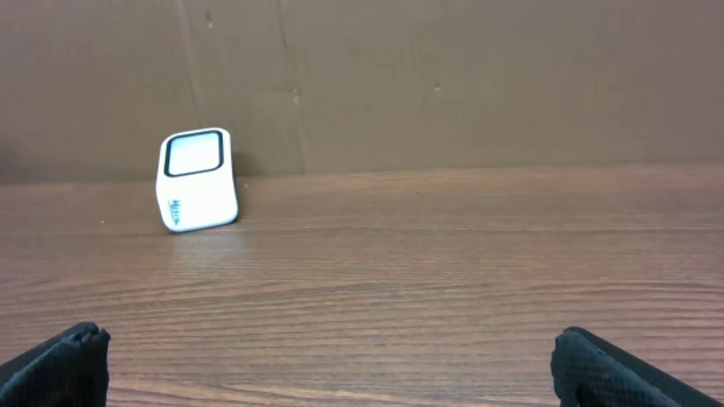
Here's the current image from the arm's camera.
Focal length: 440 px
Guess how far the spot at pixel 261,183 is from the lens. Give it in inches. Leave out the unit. 25.0
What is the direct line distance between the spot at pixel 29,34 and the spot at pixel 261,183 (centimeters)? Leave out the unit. 40.3
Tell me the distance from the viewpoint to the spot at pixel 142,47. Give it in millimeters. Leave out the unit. 596
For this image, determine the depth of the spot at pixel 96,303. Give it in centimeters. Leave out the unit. 41.6
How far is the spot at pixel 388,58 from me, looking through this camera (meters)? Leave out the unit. 0.567
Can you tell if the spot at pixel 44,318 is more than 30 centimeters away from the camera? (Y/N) Y.
